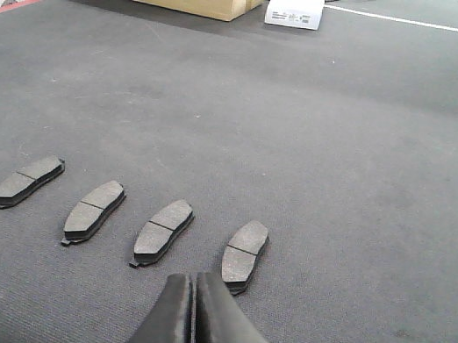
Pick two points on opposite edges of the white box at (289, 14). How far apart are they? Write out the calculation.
Physical span ≈ 14.1 cm
Opposite edges: (266, 14), (321, 14)
Span in the image = 321 - 266 = 55 px
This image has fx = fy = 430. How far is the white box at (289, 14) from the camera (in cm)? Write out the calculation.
Distance = focal length * physical span / span in the image = 430 * 14.1 / 55 = 110.2 cm
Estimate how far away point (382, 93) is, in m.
0.838
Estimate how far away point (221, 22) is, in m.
1.148
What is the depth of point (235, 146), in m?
0.641
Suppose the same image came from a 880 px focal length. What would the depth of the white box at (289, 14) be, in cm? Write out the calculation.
Distance = focal length * physical span / span in the image = 880 * 14.1 / 55 = 225.6 cm
